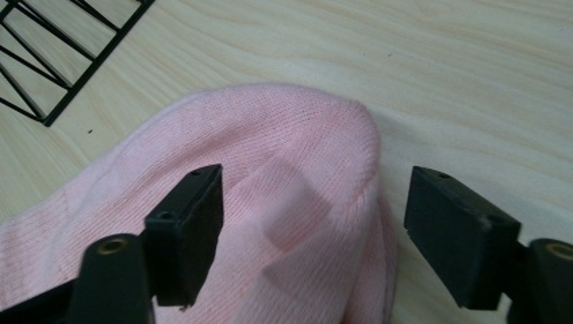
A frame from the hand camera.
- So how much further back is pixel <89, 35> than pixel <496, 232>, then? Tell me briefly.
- Around 7.6 inches deeper.
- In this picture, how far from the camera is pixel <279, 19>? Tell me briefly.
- Depth: 7.5 inches.
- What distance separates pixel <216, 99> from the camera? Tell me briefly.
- It's about 5.3 inches away.
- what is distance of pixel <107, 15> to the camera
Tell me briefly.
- 10.1 inches or so.
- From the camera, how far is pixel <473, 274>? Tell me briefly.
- It's 2.6 inches away.
